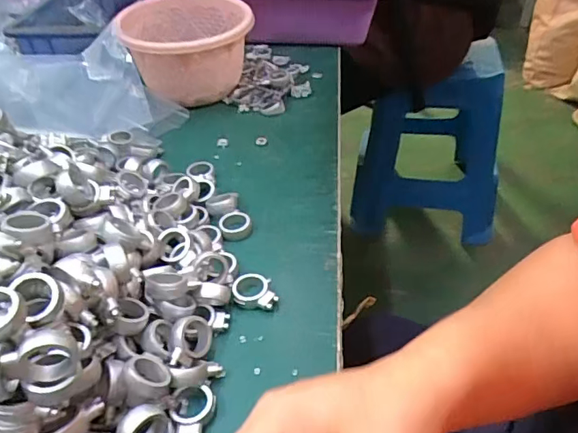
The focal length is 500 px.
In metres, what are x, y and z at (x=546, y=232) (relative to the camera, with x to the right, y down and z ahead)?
(0.704, 0.045, 1.336)

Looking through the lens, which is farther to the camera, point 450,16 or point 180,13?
point 450,16

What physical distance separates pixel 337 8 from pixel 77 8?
0.424m

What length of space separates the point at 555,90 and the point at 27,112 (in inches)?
64.86

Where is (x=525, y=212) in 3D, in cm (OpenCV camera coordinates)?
(66.6, -1.1, 137.8)

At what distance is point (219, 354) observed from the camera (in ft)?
1.063

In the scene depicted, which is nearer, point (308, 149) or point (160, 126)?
point (308, 149)

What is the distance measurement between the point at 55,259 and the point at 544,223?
134.3 centimetres

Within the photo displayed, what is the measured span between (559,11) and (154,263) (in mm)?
1589

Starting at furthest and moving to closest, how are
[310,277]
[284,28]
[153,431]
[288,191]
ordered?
[284,28]
[288,191]
[310,277]
[153,431]

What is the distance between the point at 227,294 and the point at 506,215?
121.6 cm

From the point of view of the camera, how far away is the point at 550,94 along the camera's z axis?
1.668m

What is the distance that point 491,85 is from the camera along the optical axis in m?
1.081

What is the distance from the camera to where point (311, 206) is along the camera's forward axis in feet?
1.431

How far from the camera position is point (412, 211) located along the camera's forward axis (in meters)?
1.344

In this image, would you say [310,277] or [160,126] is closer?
[310,277]

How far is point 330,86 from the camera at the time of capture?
0.602 m

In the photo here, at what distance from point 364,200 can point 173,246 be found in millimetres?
1105

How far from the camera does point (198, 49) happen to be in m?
0.515

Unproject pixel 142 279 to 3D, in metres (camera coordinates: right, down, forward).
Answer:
(-0.098, 0.043, 0.339)

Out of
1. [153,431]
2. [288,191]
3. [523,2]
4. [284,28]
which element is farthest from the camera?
[523,2]

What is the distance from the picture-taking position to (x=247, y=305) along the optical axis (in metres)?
0.349

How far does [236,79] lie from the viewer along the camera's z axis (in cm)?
58.3
